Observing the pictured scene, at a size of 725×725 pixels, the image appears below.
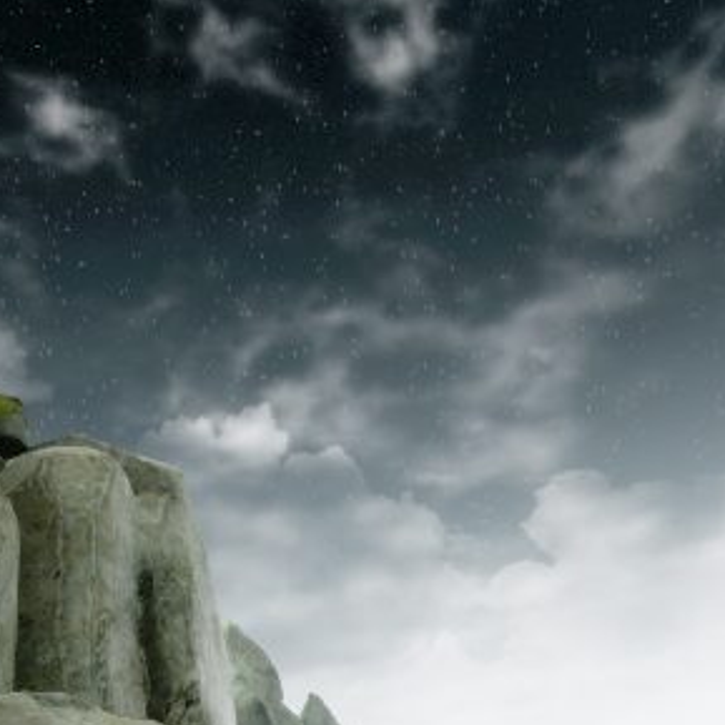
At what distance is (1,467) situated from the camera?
15.7 meters

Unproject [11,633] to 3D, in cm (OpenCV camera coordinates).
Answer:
(-478, 372, 1166)

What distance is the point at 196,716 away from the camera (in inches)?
605

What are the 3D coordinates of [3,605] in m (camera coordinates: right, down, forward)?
(-4.75, 3.25, 11.35)

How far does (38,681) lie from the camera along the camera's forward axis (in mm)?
12662

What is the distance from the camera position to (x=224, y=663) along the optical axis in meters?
19.3

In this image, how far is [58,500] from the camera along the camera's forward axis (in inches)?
547

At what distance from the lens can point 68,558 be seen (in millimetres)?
13566

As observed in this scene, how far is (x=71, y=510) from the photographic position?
13879mm

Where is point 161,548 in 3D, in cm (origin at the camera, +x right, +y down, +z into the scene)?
(-406, 381, 1721)

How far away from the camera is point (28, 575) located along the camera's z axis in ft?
43.8

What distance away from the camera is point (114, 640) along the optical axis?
14020 mm
